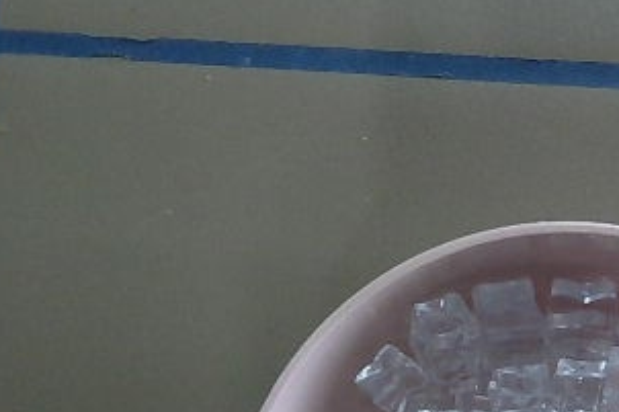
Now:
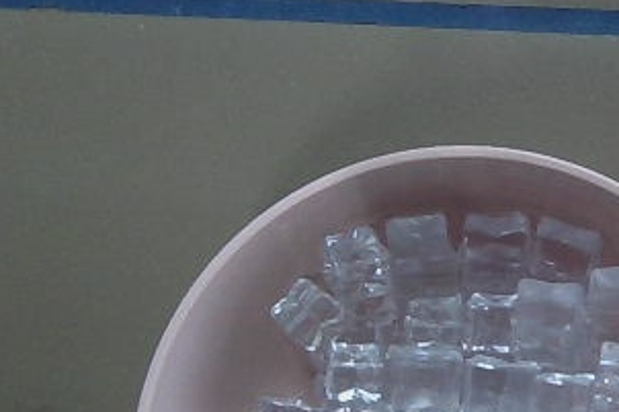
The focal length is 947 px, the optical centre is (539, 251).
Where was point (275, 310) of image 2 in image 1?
[360, 376]
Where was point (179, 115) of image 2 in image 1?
[247, 169]
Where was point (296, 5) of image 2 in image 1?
[368, 58]
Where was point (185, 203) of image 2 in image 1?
[253, 258]
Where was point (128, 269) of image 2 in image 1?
[193, 325]
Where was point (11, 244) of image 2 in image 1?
[72, 298]
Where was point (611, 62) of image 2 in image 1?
out of view
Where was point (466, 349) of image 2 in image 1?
out of view
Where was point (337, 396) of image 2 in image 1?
out of view
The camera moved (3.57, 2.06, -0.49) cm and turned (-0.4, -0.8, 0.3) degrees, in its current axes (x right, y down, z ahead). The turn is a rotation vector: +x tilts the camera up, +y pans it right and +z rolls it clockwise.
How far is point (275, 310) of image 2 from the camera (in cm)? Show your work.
Same point in image 1: (360, 376)
Lens distortion: small
Corrected for the turn = (360, 376) rotated by (0.4, 0.8, -0.3) degrees = (374, 370)
Shift in x = 374 - 275 = 99 px
Pixels from centre = 374 - 539 = -165 px
Depth = (focal length × move right - pixels from centre × move ahead) / shift = (947 × 3.57 - (-165) × (-0.49)) / 99 = (3380.79 - 80.85) / 99 = 3299.94 / 99 = 33.3 cm
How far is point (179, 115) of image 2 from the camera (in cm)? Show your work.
Same point in image 1: (247, 169)
Lens distortion: small
Corrected for the turn = (247, 169) rotated by (0.4, 0.8, -0.3) degrees = (261, 164)
Shift in x = 261 - 179 = 82 px
Pixels from centre = 261 - 539 = -278 px
Depth = (focal length × move right - pixels from centre × move ahead) / shift = (947 × 3.57 - (-278) × (-0.49)) / 82 = (3380.79 - 136.22) / 82 = 3244.57 / 82 = 39.6 cm
